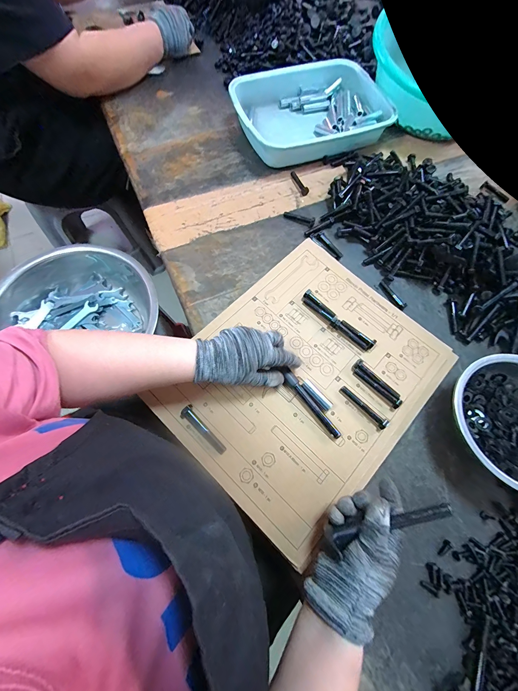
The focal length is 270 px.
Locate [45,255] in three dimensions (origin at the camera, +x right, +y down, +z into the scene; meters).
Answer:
(-0.483, -0.204, 0.615)

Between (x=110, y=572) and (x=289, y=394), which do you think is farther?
(x=289, y=394)

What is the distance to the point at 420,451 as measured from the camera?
388 millimetres

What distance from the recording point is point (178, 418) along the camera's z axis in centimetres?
36.7

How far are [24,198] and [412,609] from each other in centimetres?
122.7

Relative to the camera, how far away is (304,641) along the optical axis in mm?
247

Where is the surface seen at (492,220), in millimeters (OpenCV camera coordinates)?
(383, -204, 446)

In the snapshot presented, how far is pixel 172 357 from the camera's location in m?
0.310

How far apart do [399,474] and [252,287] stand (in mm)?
346

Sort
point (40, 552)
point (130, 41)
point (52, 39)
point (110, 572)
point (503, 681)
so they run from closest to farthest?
point (40, 552)
point (110, 572)
point (503, 681)
point (52, 39)
point (130, 41)

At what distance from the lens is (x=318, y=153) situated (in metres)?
0.573

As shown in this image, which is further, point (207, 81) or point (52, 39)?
point (207, 81)

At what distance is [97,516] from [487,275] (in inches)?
23.34

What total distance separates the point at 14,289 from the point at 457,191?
90.0 cm

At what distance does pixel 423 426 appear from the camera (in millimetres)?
399

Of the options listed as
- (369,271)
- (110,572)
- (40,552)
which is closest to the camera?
(40,552)

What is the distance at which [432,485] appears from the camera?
14.59 inches

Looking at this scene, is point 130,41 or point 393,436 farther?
point 130,41

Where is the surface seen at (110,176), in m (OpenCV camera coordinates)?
(-0.420, -0.477, 0.769)

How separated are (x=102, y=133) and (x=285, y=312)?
708mm

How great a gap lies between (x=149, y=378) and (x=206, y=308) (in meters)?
0.177

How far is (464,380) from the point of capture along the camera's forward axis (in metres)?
0.364

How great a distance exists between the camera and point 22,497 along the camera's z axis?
0.468ft
